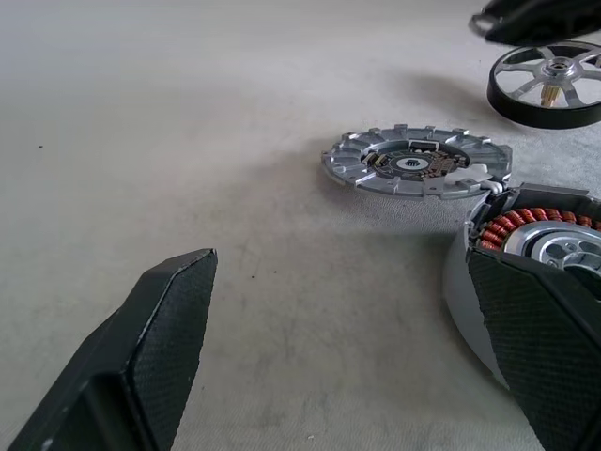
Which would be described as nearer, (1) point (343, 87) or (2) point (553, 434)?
(2) point (553, 434)

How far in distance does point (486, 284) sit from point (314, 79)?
0.747 ft

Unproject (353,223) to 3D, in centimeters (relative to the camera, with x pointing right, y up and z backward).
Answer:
(2.4, 0.2, -17.1)

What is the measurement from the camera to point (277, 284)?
14.4cm

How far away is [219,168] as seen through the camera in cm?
19.3

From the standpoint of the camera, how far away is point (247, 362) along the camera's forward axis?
12.1cm

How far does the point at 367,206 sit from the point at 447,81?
170 millimetres

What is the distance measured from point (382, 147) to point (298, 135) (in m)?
0.051

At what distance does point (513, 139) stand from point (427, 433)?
194 millimetres

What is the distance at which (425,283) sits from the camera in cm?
14.8

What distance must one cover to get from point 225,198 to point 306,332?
0.258 ft

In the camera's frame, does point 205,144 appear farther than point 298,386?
Yes

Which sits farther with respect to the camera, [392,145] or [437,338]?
[392,145]

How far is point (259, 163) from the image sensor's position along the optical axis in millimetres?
199

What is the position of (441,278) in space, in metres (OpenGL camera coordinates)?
(0.057, -0.021, -0.149)

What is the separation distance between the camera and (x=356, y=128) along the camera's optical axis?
231 mm

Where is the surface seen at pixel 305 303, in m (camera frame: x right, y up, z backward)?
(0.002, -0.028, -0.139)

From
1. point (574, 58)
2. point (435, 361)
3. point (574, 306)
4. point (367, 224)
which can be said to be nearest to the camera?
point (574, 306)

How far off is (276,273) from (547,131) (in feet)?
0.688

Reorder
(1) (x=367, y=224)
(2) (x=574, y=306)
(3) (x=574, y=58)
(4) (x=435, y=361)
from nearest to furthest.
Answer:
(2) (x=574, y=306)
(4) (x=435, y=361)
(1) (x=367, y=224)
(3) (x=574, y=58)

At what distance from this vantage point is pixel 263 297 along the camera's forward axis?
139 mm

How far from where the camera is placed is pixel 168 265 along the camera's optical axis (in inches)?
3.31

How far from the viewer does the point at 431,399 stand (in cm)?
11.5
